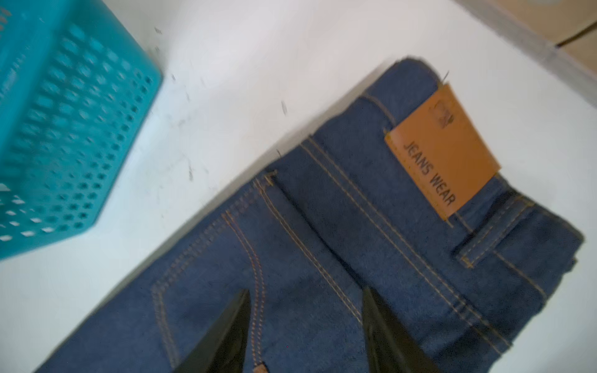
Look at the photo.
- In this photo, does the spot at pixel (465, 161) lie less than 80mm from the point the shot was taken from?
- No
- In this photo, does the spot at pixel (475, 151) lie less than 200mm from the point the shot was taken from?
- Yes
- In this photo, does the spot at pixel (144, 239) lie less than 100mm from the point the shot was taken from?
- No
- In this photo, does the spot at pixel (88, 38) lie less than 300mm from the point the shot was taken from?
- Yes
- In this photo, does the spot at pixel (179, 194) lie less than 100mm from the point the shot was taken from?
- No
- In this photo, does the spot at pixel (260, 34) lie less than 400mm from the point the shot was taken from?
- Yes
